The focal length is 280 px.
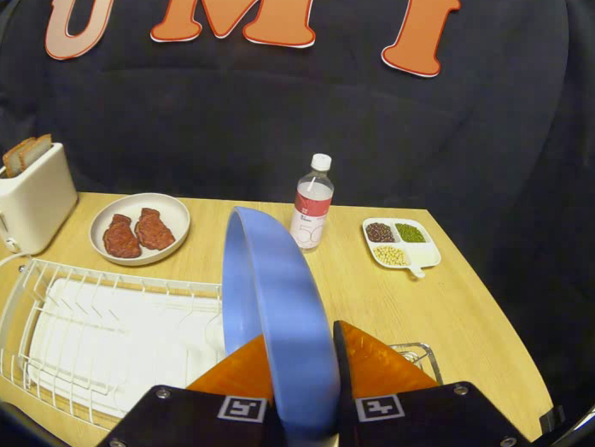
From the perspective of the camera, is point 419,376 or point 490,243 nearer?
point 419,376

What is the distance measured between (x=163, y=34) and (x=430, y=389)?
67.3 cm

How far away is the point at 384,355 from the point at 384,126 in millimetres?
593

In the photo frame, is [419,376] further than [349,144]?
No

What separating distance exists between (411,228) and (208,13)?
67.1 centimetres

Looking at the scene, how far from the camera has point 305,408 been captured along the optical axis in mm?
72

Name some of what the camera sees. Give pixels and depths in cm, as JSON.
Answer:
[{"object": "plate", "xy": [277, 302], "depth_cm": 9.9}]

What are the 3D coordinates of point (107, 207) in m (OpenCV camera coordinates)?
(-0.371, -0.031, 0.455)

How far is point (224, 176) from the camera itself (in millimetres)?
632

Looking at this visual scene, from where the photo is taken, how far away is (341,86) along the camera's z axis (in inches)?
20.06

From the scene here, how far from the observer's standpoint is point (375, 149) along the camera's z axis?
2.018 ft

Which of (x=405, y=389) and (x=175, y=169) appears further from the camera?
(x=175, y=169)

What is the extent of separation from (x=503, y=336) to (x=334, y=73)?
2.192ft

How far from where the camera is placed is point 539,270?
0.635 m

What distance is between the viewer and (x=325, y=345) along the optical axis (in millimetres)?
92

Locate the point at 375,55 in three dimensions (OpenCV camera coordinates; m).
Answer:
(0.158, -0.398, 0.462)

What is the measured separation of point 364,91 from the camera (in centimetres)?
51.9

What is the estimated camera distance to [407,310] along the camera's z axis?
40.2 centimetres
